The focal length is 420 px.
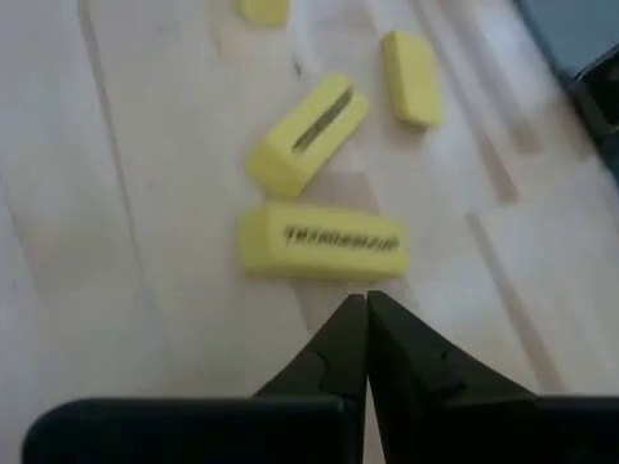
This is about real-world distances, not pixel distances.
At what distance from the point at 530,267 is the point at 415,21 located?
0.146 meters

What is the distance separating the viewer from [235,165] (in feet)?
0.480

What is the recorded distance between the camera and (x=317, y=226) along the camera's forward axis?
13.4 centimetres

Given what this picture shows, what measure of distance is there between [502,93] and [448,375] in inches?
8.76

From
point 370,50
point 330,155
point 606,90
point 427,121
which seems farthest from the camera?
point 606,90

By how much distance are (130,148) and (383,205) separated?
0.093 m

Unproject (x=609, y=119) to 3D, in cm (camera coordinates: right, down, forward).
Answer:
(18.6, -7.0, 24.8)

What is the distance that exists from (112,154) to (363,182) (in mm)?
89

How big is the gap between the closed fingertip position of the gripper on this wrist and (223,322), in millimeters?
44

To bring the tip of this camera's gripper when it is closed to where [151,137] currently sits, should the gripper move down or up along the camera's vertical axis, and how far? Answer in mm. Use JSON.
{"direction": "up", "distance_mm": 51}

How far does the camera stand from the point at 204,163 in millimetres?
142

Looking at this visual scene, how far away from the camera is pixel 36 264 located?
111mm

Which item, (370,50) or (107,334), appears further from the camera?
(370,50)

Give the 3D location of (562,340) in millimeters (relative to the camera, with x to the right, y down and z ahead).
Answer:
(113, 49, 179)

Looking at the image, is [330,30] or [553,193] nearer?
[330,30]

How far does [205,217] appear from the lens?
0.441 feet

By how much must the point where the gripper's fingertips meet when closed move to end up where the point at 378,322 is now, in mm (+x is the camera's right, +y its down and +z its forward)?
(-1, -1, -23)

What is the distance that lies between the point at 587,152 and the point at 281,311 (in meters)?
0.232

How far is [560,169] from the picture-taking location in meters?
0.232

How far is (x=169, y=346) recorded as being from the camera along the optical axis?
0.116m

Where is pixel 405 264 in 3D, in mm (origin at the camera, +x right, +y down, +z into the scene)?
(34, 12, 145)

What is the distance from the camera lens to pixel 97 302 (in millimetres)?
113

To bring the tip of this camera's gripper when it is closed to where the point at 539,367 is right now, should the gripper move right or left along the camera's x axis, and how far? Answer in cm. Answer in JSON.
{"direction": "right", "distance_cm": 8.0}

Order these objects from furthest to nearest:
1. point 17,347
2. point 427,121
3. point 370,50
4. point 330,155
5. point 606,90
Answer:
point 606,90, point 370,50, point 427,121, point 330,155, point 17,347

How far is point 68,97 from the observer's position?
132 mm

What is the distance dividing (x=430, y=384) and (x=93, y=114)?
0.126m

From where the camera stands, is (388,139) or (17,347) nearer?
(17,347)
